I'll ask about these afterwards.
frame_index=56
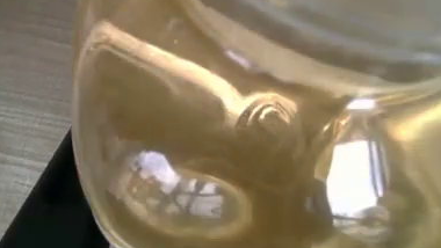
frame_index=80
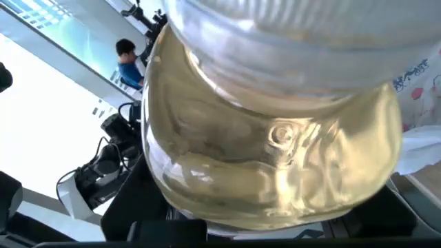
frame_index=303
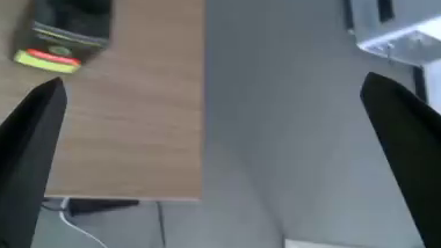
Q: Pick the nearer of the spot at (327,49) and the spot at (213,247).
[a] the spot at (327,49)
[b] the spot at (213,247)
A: b
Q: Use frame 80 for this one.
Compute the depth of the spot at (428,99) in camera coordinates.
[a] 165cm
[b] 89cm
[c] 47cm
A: c
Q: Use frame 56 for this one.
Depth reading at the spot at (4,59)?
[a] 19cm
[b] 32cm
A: a
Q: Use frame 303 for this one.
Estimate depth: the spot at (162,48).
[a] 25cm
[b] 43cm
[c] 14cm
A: b
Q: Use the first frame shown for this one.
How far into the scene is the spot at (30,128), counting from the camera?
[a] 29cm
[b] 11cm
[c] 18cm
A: c
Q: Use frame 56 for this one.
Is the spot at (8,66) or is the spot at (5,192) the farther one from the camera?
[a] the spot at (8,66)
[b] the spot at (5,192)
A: a
